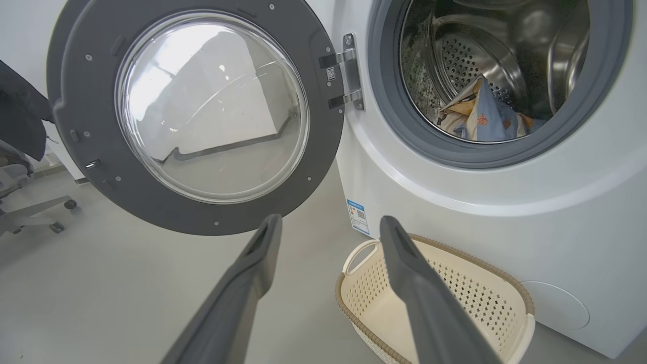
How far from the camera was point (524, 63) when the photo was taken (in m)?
0.50

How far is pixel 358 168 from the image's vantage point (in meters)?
0.55

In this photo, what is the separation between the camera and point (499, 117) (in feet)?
1.44

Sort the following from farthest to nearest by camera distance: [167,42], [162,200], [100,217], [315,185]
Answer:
[100,217] > [315,185] > [162,200] > [167,42]

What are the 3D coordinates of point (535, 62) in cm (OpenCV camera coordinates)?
(43.8, -24.0, 49.1)

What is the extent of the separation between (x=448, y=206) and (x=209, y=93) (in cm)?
41.3

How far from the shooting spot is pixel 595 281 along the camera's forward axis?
29.2 centimetres

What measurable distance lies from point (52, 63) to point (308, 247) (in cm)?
60.9

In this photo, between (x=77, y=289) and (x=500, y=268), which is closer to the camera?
(x=500, y=268)

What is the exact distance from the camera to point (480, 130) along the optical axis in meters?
0.45

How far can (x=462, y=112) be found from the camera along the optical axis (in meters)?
0.49

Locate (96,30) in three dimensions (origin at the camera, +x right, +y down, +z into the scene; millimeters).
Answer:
(-276, -183, 289)

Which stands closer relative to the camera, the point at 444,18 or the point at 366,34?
the point at 366,34

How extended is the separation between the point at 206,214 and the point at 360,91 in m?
0.35

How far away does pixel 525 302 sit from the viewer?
32.8cm

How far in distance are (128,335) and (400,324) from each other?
642 millimetres

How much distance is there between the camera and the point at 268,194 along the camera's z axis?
0.46 metres

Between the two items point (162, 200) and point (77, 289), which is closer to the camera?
point (162, 200)

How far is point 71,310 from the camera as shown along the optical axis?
689 millimetres

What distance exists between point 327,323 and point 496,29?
2.322 feet

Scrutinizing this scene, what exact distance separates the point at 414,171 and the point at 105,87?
48.4 cm

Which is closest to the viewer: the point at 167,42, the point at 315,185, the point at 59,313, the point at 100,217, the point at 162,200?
the point at 167,42

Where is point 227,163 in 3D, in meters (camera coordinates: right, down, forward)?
(-0.152, -0.026, 0.399)
